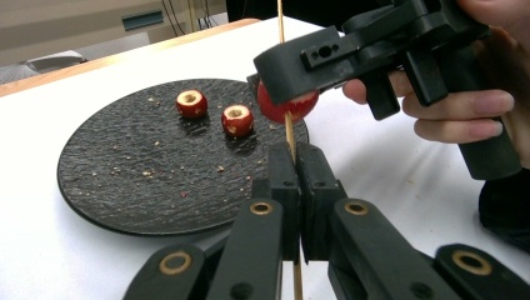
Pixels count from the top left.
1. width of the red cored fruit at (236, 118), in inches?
1.2 inches.
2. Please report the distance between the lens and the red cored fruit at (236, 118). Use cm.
25.0 centimetres.
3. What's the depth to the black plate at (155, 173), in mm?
221 millimetres.
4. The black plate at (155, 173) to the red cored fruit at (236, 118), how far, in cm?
8.5 centimetres.
